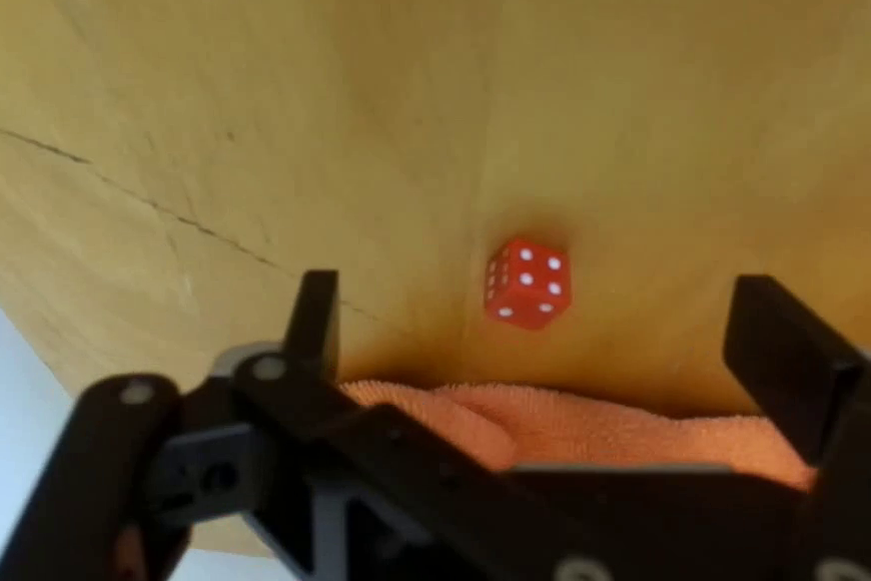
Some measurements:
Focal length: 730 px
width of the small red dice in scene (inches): 0.8
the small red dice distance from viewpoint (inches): 6.7
